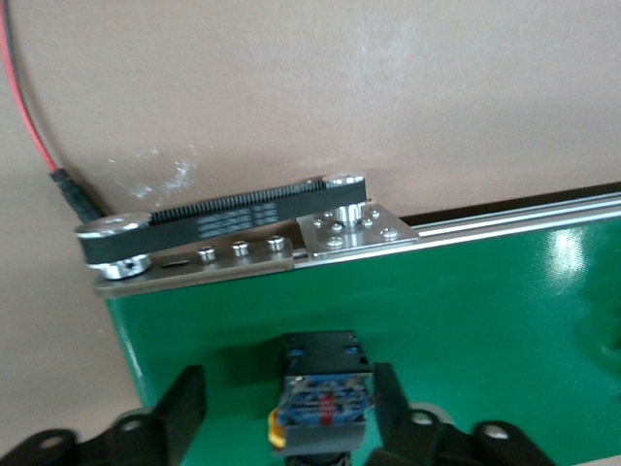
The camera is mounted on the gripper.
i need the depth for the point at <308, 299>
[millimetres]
161 millimetres

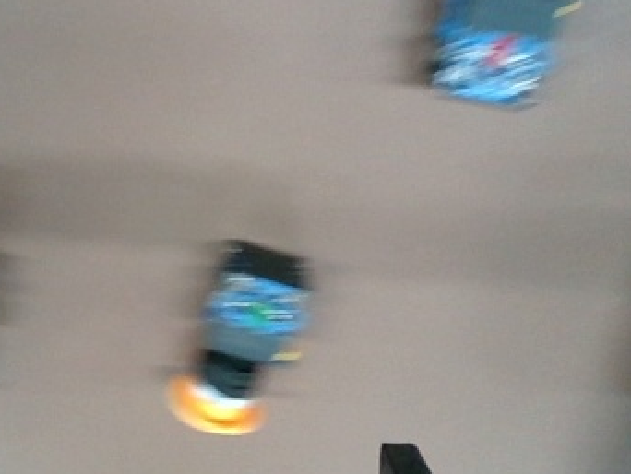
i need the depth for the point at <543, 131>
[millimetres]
296 millimetres

